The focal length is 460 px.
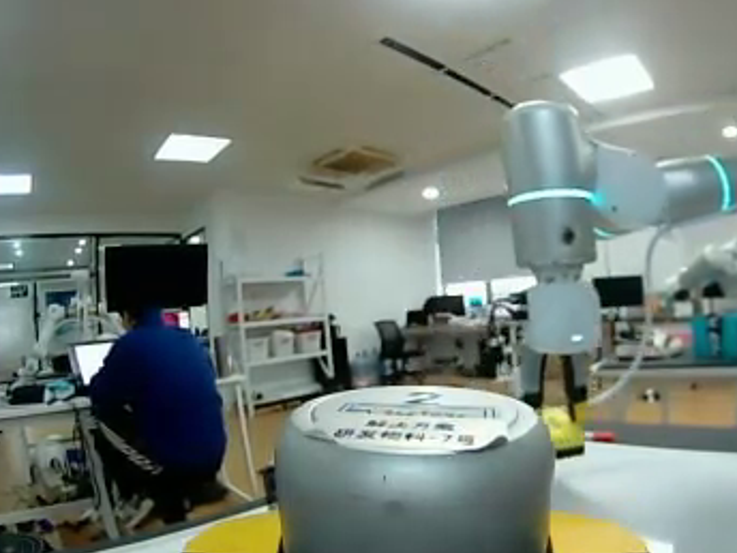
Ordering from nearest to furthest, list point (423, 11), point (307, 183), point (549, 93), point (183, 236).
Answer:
point (423, 11) → point (549, 93) → point (307, 183) → point (183, 236)

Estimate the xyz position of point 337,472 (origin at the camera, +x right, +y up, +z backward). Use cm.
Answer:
(-0.5, -3.0, -6.6)

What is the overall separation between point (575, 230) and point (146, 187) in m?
5.19

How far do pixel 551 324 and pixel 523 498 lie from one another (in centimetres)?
43.1

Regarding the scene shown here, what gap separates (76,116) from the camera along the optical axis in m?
2.87

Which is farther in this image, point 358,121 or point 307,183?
point 307,183

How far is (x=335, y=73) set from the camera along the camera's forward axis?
9.664 ft

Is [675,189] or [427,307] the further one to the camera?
[427,307]

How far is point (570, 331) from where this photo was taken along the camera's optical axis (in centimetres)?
44.9

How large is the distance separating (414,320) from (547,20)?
4490mm

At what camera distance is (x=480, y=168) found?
4.93 m

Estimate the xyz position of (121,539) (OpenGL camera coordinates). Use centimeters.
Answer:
(-32.1, -31.1, -43.4)

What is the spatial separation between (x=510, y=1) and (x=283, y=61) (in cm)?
145.2

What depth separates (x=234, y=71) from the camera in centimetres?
276.3

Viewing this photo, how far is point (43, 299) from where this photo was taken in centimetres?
471.8

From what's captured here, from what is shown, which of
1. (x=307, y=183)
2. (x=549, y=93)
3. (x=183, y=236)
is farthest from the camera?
(x=183, y=236)

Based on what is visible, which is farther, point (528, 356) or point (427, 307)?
point (427, 307)

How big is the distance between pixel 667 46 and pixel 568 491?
311.1 cm

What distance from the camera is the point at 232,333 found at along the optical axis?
16.158 feet

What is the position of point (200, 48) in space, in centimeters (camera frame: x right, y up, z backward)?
(-106.4, 141.3, -241.6)

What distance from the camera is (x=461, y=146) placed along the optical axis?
14.461 ft

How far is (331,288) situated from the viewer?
18.779 ft

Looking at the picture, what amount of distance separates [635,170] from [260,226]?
5.19 m
